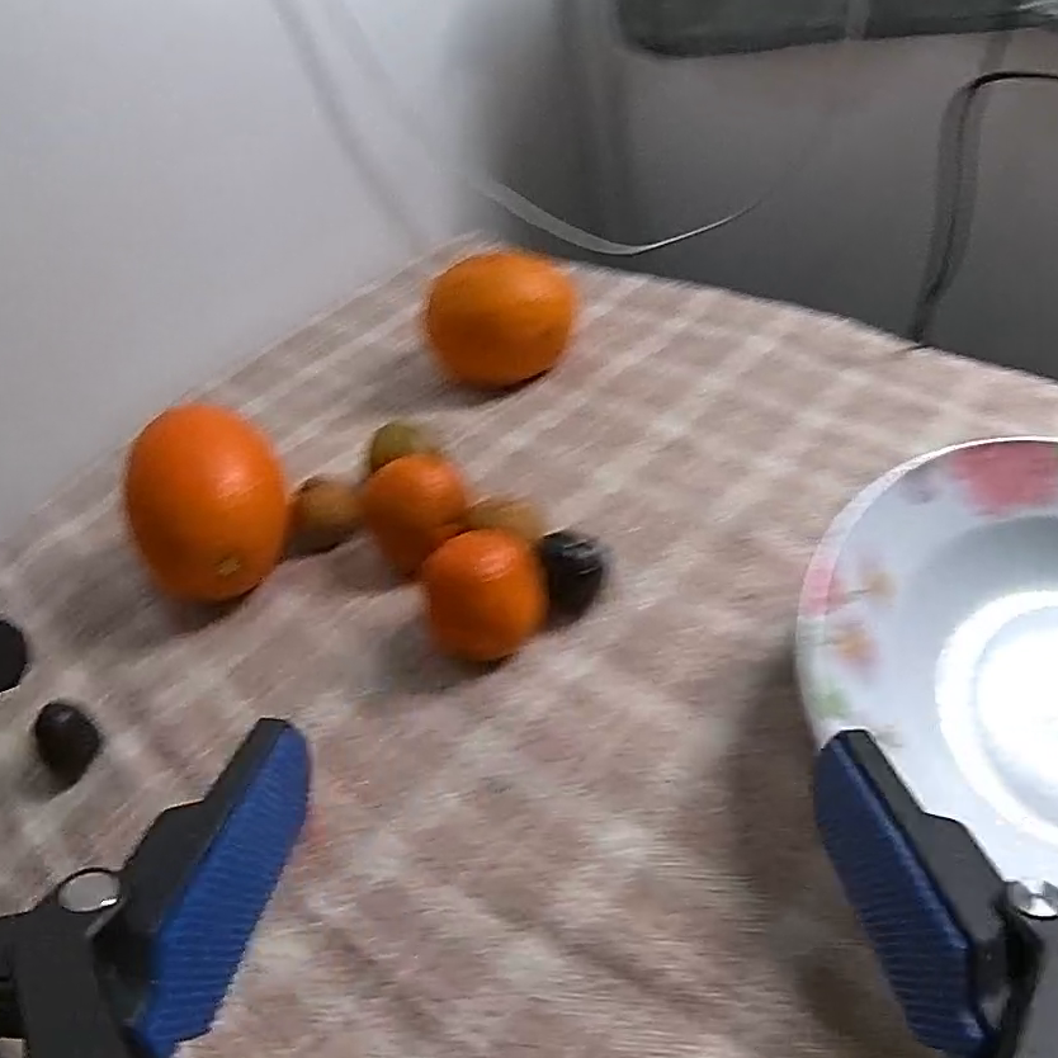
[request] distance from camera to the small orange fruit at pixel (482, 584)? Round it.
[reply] 22 centimetres.
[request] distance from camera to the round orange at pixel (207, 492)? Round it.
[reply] 24 centimetres.
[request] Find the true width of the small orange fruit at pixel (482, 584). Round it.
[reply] 3 centimetres.
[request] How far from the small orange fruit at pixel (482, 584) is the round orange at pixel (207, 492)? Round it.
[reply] 10 centimetres.
